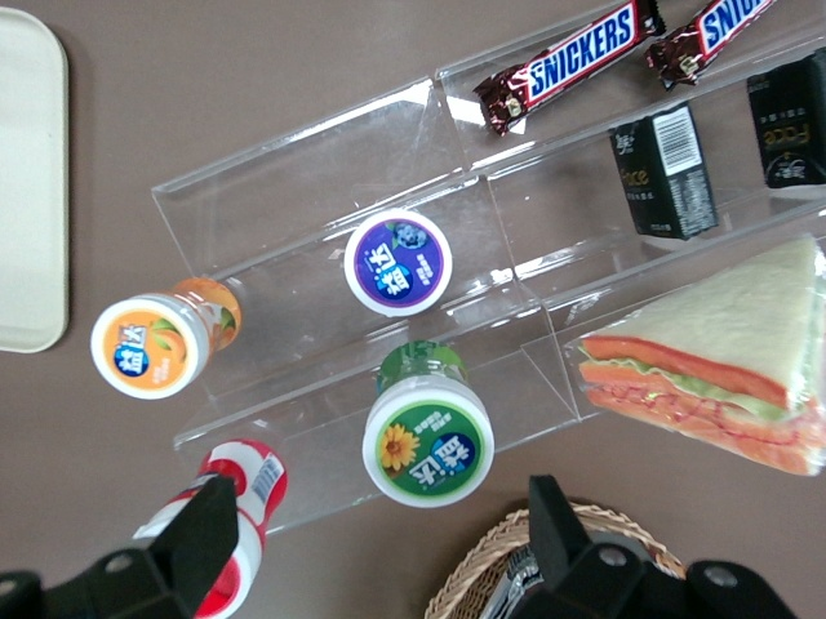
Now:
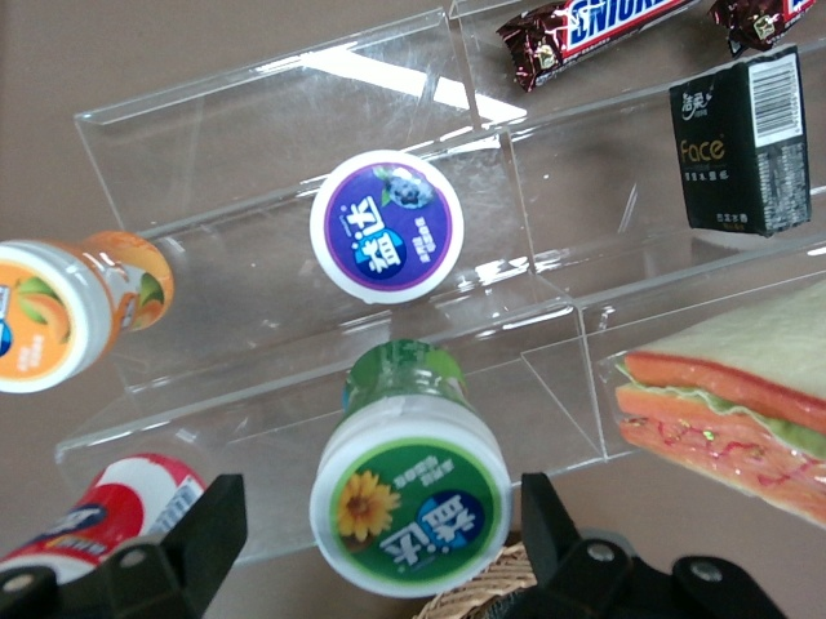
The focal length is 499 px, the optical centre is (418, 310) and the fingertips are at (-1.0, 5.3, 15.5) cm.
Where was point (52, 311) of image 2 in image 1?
[174, 340]
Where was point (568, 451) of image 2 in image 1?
[550, 416]
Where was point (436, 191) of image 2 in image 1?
[430, 234]
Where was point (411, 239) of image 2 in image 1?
[415, 269]
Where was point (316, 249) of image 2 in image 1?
[349, 282]
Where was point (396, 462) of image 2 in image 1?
[415, 417]
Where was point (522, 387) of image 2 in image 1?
[508, 369]
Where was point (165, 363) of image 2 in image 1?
[238, 374]
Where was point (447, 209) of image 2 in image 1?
[438, 246]
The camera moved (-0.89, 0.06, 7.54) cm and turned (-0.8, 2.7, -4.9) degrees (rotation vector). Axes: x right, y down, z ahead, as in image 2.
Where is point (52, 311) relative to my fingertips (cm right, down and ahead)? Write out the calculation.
Match in image 1: (174, 340)
Lens distortion: small
Without the rotation = (174, 340) rotated by (0.8, -2.7, 4.9) degrees = (143, 311)
Shift in x = 143 − 52 = 91 px
Pixels from centre = 143 − 418 = -275 px
Depth = (focal length × move right − pixels from centre × move ahead) / shift = (499 × (-0.89) − (-275) × 7.54) / 91 = (-444.11 − (-2073.5)) / 91 = 1629.39 / 91 = 17.9 cm
Right of the camera ≈ -13.3 cm
Down from the camera ≈ 0.0 cm
Offset = (right, down, depth) − fingertips = (-13.3, 0.0, 17.9) − (-1.0, 5.3, 15.5) = (-12.3, -5.3, 2.4) cm
Would the fingertips close on that exact spot? no
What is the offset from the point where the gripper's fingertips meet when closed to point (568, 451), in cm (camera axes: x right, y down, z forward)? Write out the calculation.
Match in image 1: (550, 416)
Lens distortion: small
Without the rotation = (550, 416) rotated by (0.8, -2.7, 4.9) degrees = (516, 417)
Shift in x = 516 − 568 = -52 px
Pixels from centre = 516 − 418 = 98 px
Depth = (focal length × move right − pixels from centre × move ahead) / shift = (499 × (-0.89) − 98 × 7.54) / (-52) = (-444.11 − 738.92) / (-52) = -1183.03 / (-52) = 22.8 cm
Right of the camera = (x − centre x) × depth / focal length = (568 − 418) × 22.8 / 499 = 6.9 cm
Down from the camera = (y − centre y) × depth / focal length = (451 − 310) × 22.8 / 499 = 6.4 cm
Offset = (right, down, depth) − fingertips = (6.9, 6.4, 22.8) − (-1.0, 5.3, 15.5) = (7.9, 1.1, 7.3) cm
Would the fingertips close on that exact spot? no
